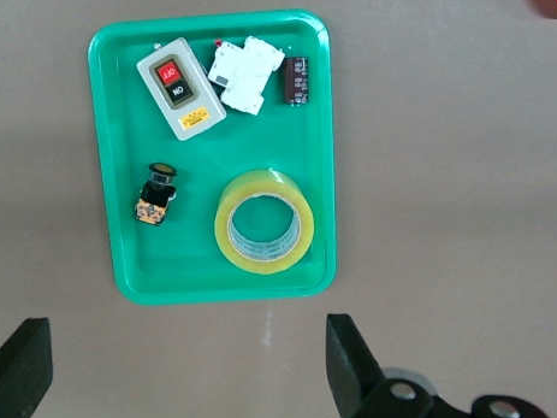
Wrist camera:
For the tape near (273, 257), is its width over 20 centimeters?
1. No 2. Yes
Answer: 1
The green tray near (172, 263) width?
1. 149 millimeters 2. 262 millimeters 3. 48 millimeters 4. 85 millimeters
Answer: 2
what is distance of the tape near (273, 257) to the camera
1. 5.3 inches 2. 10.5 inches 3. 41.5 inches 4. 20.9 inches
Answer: 4
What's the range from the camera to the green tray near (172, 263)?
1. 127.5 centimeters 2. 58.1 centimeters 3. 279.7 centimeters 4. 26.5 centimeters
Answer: 2
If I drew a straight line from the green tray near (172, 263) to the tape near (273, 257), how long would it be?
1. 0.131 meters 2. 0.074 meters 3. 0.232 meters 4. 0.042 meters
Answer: 1
